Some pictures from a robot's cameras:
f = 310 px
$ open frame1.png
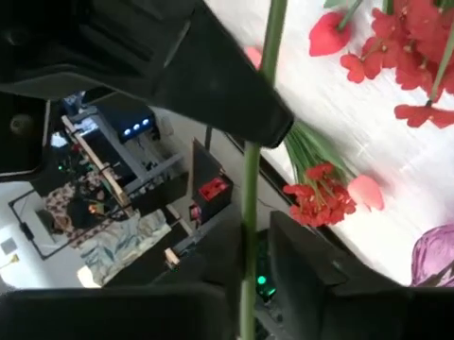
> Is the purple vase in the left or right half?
Right.
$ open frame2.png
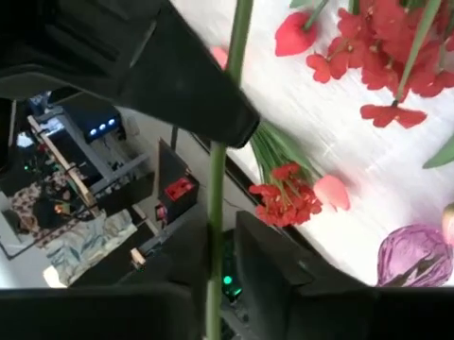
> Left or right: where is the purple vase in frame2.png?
Right.
